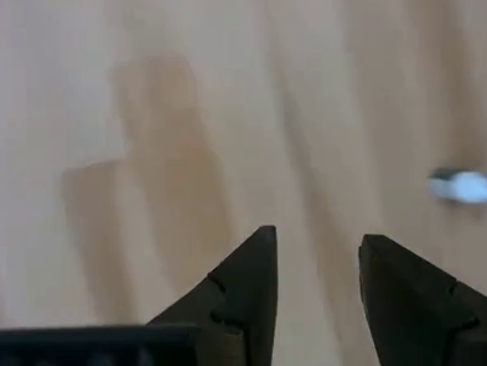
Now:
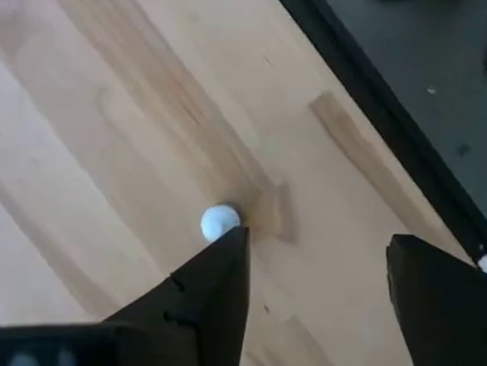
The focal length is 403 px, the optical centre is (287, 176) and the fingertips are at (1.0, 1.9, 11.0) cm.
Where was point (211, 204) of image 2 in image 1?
[445, 167]
